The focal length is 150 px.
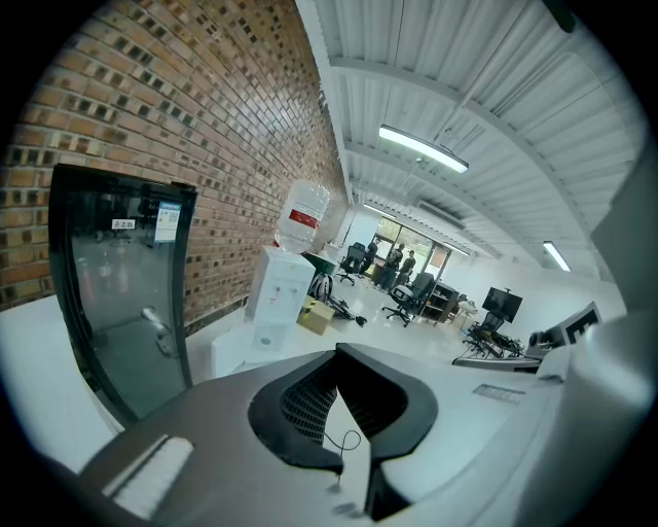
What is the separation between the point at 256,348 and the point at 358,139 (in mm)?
3317

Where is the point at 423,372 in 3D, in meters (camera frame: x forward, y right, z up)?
(0.065, 0.048, -0.056)

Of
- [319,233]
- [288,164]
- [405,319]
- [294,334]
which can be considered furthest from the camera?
[319,233]

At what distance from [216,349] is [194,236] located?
644 millimetres

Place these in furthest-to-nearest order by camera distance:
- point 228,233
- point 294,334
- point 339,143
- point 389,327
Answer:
point 389,327 → point 339,143 → point 294,334 → point 228,233

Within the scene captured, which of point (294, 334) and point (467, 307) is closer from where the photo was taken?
point (294, 334)

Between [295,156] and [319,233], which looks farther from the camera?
[319,233]

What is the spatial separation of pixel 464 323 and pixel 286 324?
550.1cm

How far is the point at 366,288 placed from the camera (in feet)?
14.204

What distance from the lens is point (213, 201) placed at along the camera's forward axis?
2.501 feet

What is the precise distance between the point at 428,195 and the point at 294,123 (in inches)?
130.95

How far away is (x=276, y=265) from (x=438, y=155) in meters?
2.081

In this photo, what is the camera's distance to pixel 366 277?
16.499 feet

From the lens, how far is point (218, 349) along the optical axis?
601 millimetres

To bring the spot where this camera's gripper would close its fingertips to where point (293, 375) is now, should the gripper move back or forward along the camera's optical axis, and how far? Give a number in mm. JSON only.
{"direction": "back", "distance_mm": 38}

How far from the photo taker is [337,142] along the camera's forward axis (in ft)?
6.566

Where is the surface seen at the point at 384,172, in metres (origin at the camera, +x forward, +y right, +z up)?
(3.051, 1.163, 2.049)

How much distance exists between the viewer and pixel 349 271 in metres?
4.000

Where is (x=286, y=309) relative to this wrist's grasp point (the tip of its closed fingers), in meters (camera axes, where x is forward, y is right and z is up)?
(0.825, -0.292, -0.228)

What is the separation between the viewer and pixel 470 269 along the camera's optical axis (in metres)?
4.376

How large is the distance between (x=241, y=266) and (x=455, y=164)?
2.563m

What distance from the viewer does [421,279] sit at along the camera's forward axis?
3.024 metres

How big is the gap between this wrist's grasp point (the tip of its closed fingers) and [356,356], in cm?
2.3

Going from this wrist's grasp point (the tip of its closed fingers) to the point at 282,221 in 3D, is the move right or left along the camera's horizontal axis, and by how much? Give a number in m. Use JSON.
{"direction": "left", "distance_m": 0.286}

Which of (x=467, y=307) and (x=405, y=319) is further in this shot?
(x=467, y=307)

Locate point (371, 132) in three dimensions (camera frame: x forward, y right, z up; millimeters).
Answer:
(1993, 641, 2117)

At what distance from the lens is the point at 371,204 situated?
4.632m
